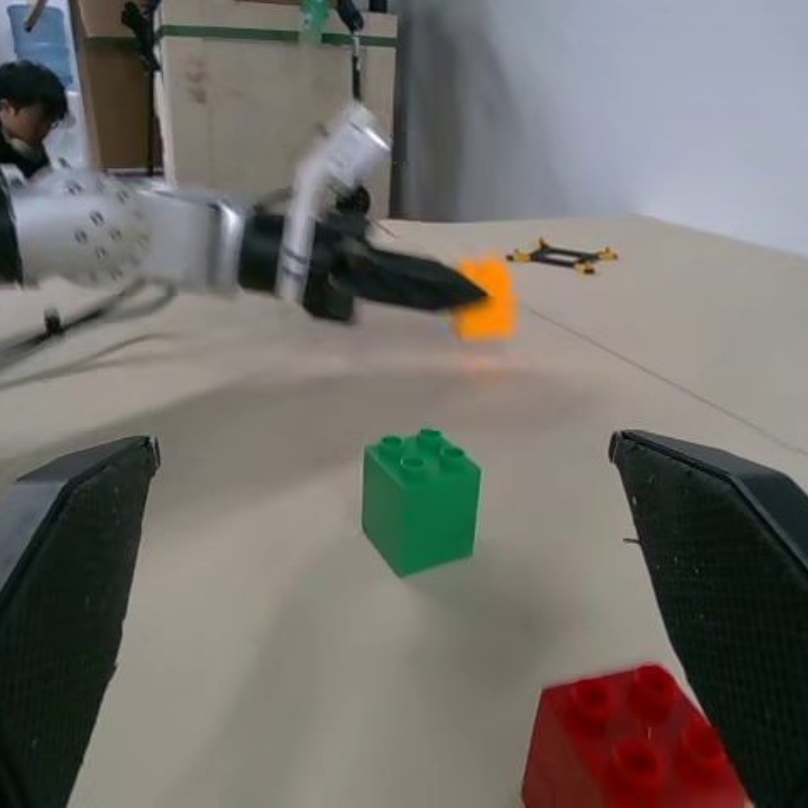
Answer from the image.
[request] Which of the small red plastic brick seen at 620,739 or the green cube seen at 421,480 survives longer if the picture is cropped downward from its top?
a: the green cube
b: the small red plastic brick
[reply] b
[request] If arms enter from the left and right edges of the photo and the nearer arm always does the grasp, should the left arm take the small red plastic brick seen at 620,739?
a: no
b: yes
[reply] a
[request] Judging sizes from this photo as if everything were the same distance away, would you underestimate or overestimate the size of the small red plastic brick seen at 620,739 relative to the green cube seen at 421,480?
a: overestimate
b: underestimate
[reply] a
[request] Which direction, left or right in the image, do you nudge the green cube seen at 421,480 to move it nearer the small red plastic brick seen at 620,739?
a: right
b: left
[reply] a
